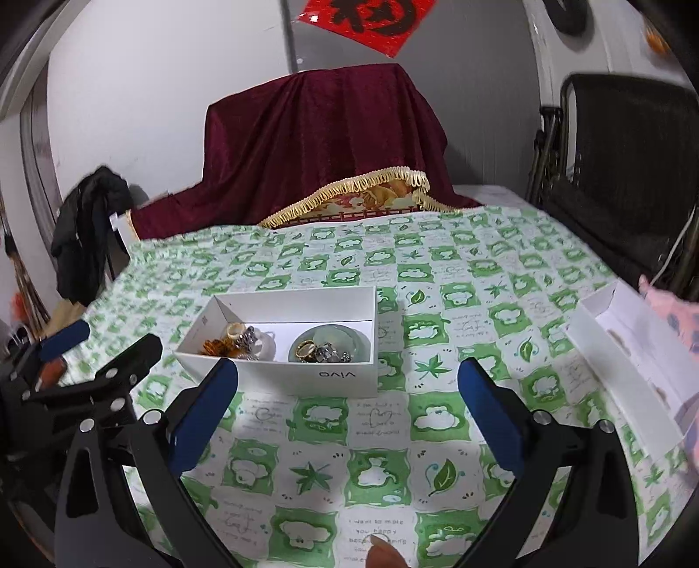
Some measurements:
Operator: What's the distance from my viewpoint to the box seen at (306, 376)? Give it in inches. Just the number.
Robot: 7.6
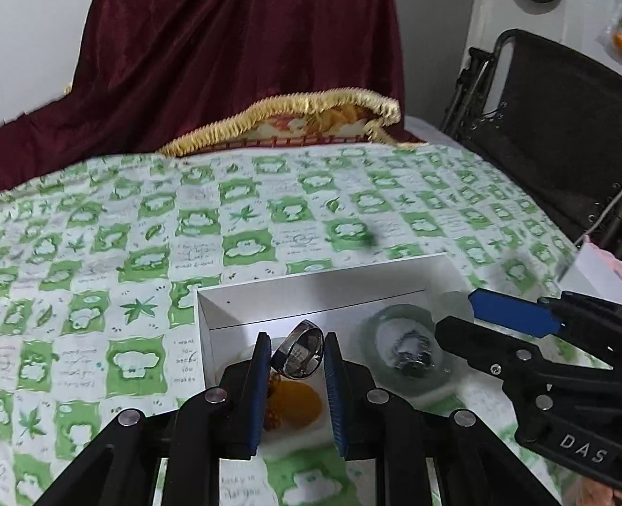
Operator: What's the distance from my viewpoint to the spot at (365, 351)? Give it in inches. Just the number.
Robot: 7.1
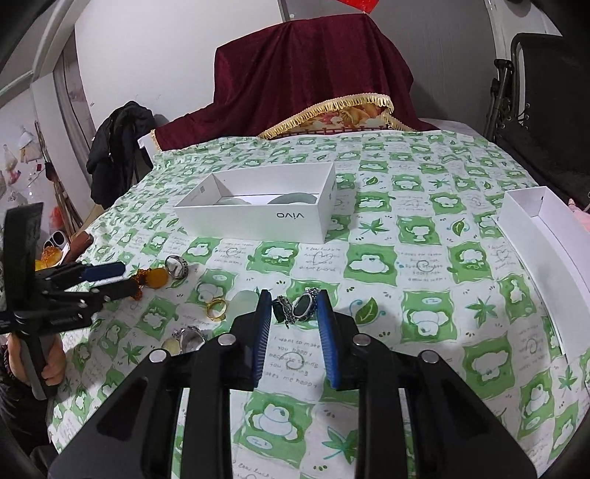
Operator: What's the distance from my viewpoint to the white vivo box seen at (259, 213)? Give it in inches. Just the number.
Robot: 8.4
